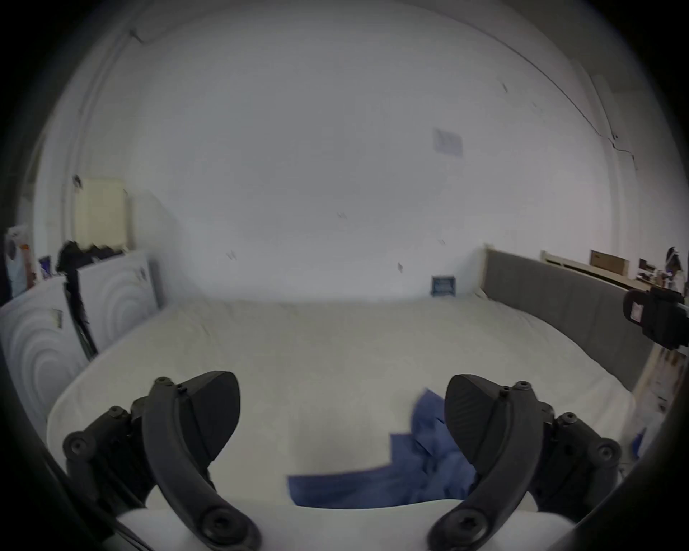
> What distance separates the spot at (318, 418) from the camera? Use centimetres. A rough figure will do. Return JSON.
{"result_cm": 39}
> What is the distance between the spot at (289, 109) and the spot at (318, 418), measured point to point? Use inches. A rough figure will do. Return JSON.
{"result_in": 54}
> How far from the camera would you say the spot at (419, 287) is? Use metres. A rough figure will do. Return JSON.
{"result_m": 1.21}
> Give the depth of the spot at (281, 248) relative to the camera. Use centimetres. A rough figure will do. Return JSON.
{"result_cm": 108}
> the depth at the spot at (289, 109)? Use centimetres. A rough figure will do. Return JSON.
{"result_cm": 88}
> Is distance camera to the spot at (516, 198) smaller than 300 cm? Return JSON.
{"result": true}
